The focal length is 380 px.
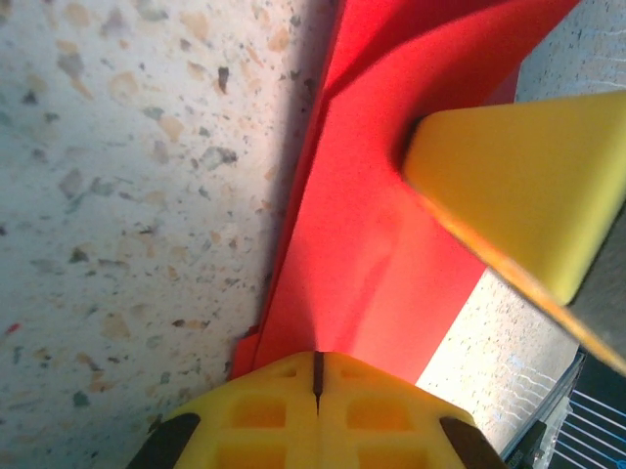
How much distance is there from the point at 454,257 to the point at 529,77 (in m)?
0.074

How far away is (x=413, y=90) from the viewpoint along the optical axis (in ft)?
0.263

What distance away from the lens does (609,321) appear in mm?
61

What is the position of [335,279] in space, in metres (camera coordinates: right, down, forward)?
(0.005, 0.010, 0.087)

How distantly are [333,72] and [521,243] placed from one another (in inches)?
1.74

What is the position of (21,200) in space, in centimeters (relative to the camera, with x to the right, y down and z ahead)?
(-3.5, -0.4, 4.5)

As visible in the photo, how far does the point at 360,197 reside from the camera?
0.272 feet

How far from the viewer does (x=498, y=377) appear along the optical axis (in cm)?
23.6

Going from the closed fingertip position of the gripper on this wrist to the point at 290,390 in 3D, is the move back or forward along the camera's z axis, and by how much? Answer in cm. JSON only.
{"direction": "back", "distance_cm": 2.2}

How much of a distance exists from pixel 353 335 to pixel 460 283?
0.168 ft

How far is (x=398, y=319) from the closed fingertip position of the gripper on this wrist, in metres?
0.032

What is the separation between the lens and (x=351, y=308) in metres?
0.095

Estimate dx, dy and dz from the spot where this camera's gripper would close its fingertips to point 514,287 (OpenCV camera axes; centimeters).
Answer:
(5.4, -1.9, 1.1)

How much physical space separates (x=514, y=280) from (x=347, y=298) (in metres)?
0.038

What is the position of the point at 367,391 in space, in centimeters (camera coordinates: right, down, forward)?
(1.0, 2.9, 7.1)

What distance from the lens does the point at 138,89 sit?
50mm

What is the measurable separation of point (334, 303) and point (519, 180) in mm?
47

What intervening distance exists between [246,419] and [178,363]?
0.017m

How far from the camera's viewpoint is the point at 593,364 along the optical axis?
566 millimetres

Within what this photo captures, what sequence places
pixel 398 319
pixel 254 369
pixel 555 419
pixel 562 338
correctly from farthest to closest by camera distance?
pixel 555 419 > pixel 562 338 > pixel 398 319 > pixel 254 369

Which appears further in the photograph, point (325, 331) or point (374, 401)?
point (325, 331)

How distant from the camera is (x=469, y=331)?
17.1 centimetres

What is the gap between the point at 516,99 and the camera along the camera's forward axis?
13.4cm

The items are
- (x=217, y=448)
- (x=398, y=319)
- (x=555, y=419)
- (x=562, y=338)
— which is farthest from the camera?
(x=555, y=419)

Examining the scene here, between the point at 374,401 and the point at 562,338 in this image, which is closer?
the point at 374,401

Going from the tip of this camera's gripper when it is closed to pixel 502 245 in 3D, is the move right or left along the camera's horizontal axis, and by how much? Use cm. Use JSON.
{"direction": "right", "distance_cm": 3.2}
